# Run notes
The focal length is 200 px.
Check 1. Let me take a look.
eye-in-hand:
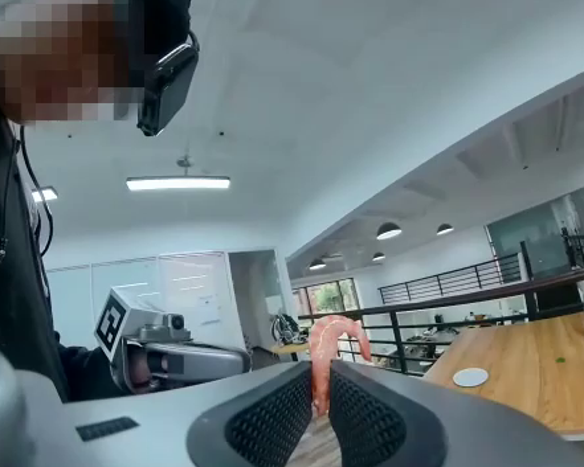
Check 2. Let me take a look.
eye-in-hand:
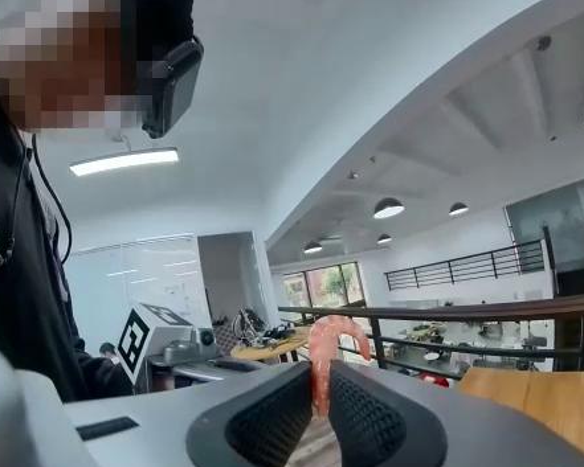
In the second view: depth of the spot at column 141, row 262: 2.36 meters
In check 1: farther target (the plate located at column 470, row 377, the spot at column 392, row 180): the spot at column 392, row 180
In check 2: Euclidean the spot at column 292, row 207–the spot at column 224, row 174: 1.61 meters
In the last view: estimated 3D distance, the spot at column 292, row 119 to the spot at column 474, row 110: 3.16 meters
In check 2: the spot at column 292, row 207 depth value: 2.15 meters
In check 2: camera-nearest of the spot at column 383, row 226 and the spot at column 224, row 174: the spot at column 224, row 174
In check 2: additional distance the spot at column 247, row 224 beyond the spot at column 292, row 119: 0.94 meters
